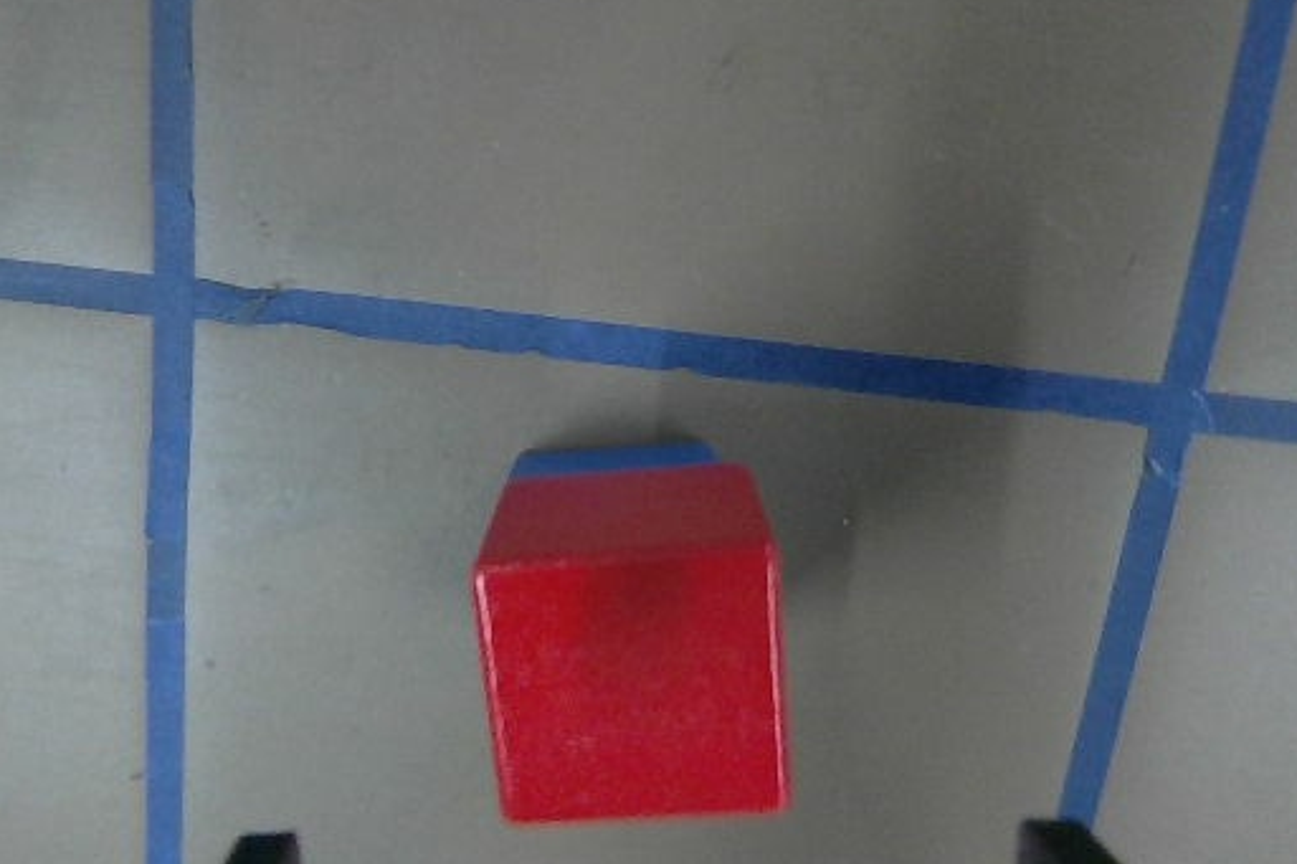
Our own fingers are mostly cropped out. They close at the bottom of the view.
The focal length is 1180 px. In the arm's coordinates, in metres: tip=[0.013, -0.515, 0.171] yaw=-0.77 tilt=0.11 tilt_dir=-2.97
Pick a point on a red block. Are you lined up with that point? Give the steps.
Red block: pixel (632, 675)
Spot straight below the gripper: (650, 735)
Offset right in the picture ≈ -0.003 m
Offset up in the picture ≈ 0.011 m
Picture right, in the arm's axes = (cos(yaw), sin(yaw)) = (cos(-0.77), sin(-0.77)) = (0.718, -0.696)
Picture up, in the arm's axes = (-sin(yaw), cos(yaw)) = (0.696, 0.718)
Move = offset right × picture right + offset up × picture up = -0.003 × (0.718, -0.696) + 0.011 × (0.696, 0.718) = (0.006, 0.010) m
New position = tip + move = (0.013, -0.515) + (0.006, 0.010) = (0.019, -0.505) m
Length of the move = √(0.006² + 0.010²) = 0.012 m
Lined up (within 0.02 m)? 0.012 < 0.02, so yes
